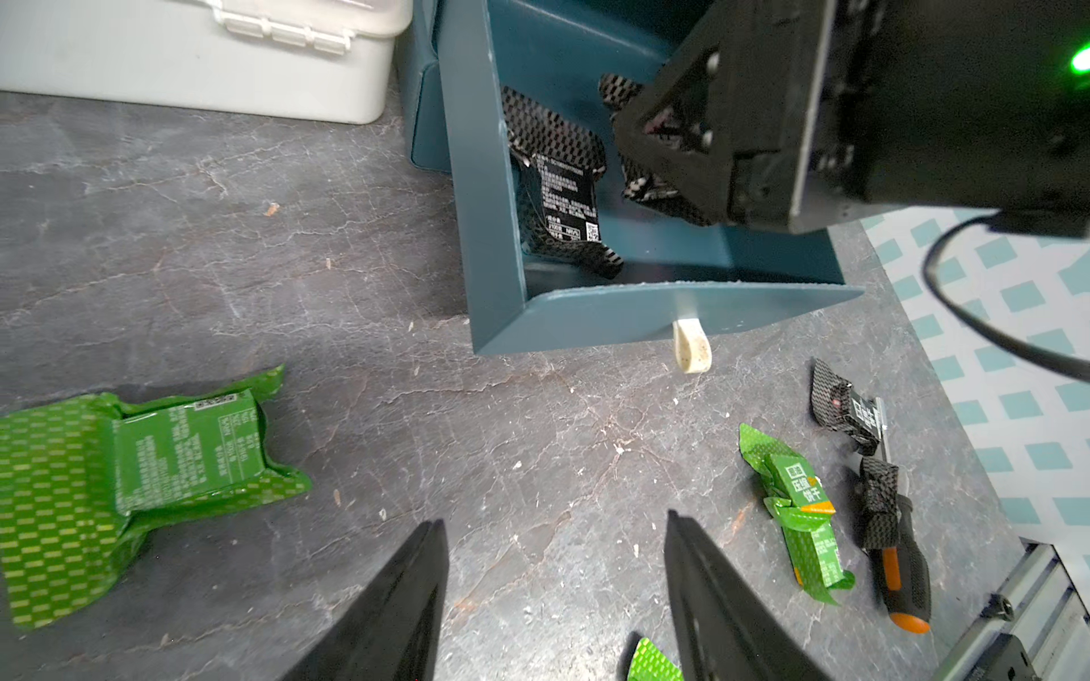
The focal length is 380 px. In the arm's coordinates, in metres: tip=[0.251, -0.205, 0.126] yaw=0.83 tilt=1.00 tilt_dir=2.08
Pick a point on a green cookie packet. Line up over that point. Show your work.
Green cookie packet: pixel (149, 472)
Spot straight below the gripper: (449, 537)
Gap right in the image ≈ -0.116 m
Gap up in the image ≈ 0.021 m
Image right, in the arm's axes = (cos(yaw), sin(yaw)) = (cos(0.83), sin(0.83)) = (0.675, 0.738)
Image up, in the arm's axes = (-sin(yaw), cos(yaw)) = (-0.738, 0.675)
Move = gap right × image right + gap up × image up = -0.116 × (0.675, 0.738) + 0.021 × (-0.738, 0.675) = (-0.094, -0.071) m
Goal = tip + move = (0.251, -0.205) + (-0.094, -0.071) = (0.157, -0.276) m
Length of the move = √((-0.094)² + (-0.071)²) = 0.118 m
Lined up already (within 0.02 m)? 0.118 ≥ 0.02, so no
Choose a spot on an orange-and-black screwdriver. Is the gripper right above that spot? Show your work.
Orange-and-black screwdriver: pixel (904, 577)
Spot straight below the gripper: (449, 537)
Gap right in the image ≈ 0.346 m
Gap up in the image ≈ -0.029 m
Image right, in the arm's axes = (cos(yaw), sin(yaw)) = (cos(0.83), sin(0.83)) = (0.675, 0.738)
Image up, in the arm's axes = (-sin(yaw), cos(yaw)) = (-0.738, 0.675)
Move = gap right × image right + gap up × image up = 0.346 × (0.675, 0.738) + (-0.029) × (-0.738, 0.675) = (0.255, 0.236) m
Goal = tip + move = (0.251, -0.205) + (0.255, 0.236) = (0.506, 0.031) m
Length of the move = √(0.255² + 0.236²) = 0.347 m
Lined up (within 0.02 m)? 0.347 ≥ 0.02, so no
